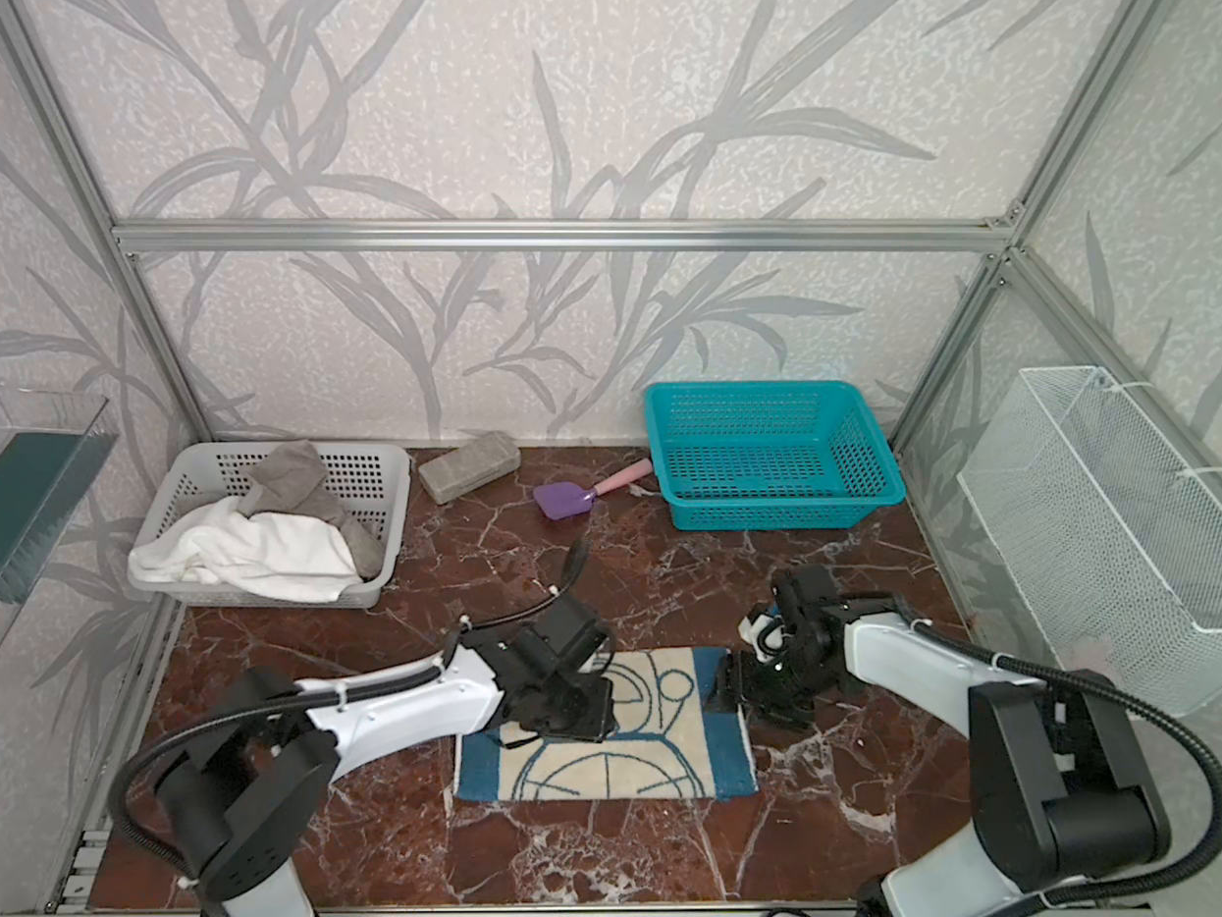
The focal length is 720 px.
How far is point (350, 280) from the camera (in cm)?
104.6
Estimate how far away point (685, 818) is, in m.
0.857
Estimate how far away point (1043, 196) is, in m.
0.918
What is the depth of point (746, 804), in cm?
85.9
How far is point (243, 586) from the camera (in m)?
0.917
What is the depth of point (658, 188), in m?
0.946
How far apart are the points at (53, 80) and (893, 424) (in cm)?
130.5
